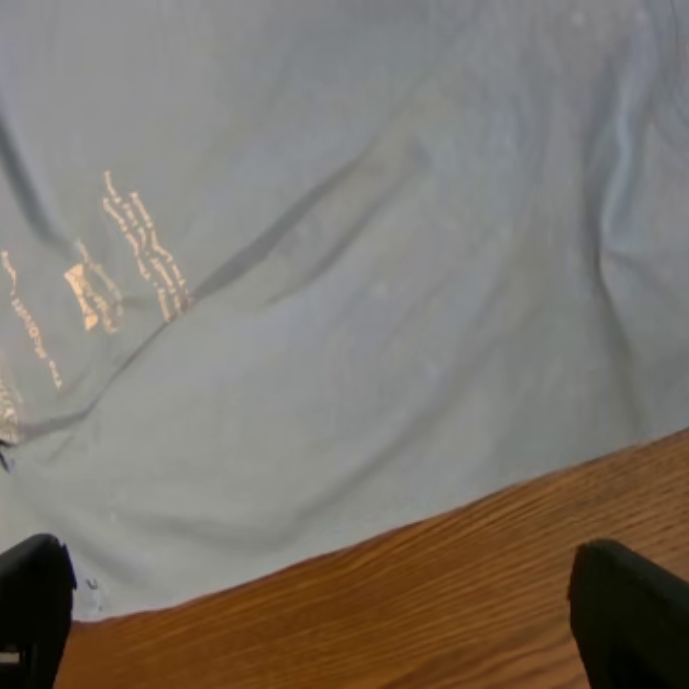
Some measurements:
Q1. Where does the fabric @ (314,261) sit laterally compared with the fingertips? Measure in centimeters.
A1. 0.3 centimetres to the left

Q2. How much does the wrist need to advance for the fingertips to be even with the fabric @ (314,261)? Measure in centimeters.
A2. 18.8 centimetres

